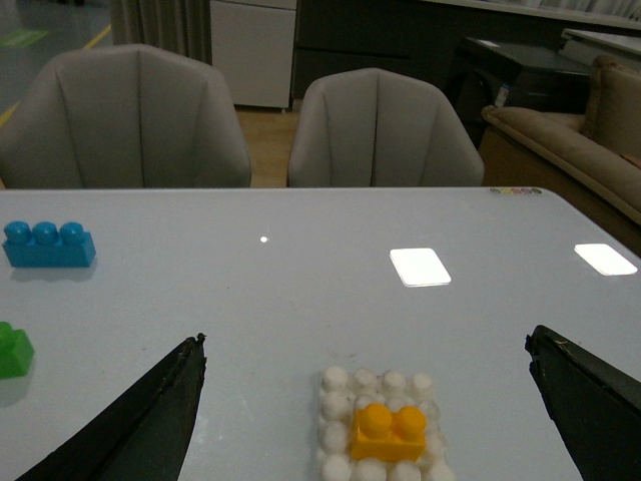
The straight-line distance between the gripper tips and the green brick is 43 cm.
